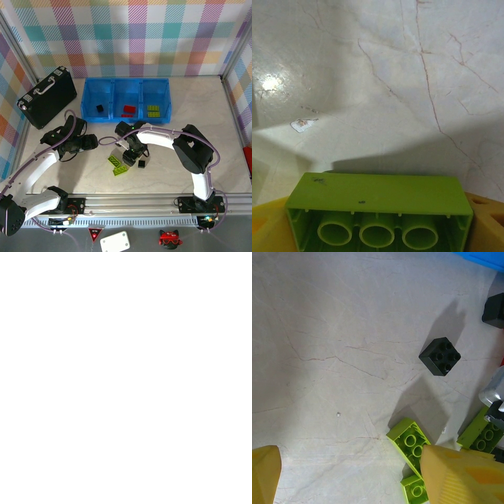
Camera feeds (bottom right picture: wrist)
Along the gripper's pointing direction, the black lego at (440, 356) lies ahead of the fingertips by 14.2 cm.
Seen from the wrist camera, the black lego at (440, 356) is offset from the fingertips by 9.9 cm right.
